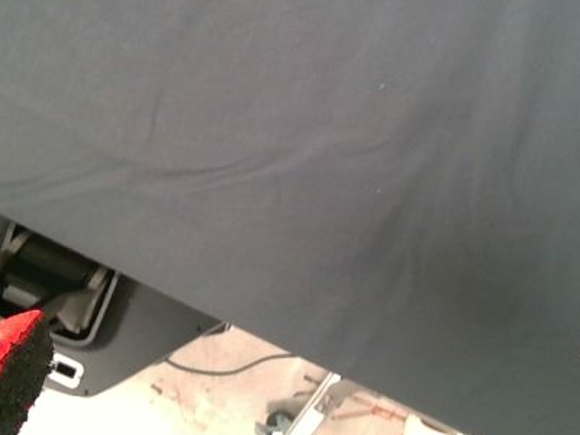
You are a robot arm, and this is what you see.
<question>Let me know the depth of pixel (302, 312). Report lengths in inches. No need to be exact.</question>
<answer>Estimated at 13 in.</answer>
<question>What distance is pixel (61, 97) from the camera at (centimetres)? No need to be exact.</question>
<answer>Close to 29 cm.</answer>
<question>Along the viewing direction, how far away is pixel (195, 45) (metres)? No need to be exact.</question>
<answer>Pixel (195, 45) sits about 0.29 m away.</answer>
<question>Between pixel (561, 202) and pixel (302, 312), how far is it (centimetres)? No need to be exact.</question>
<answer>The distance is about 16 cm.</answer>
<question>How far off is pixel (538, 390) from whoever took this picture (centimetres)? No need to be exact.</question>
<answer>35 cm or so.</answer>
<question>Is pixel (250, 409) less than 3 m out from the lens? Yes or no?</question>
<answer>Yes</answer>
